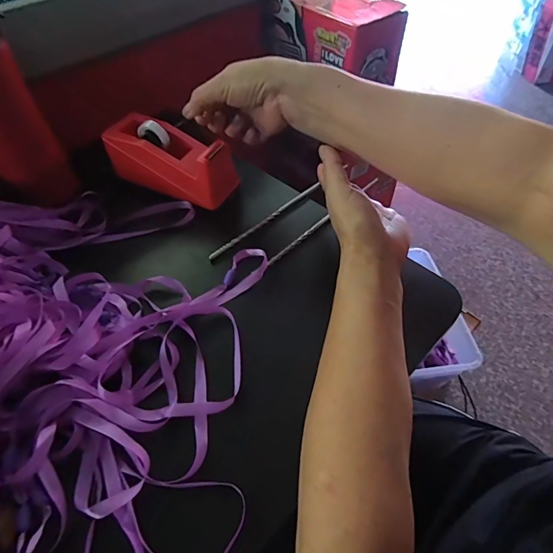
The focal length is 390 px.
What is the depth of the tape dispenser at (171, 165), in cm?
45.1
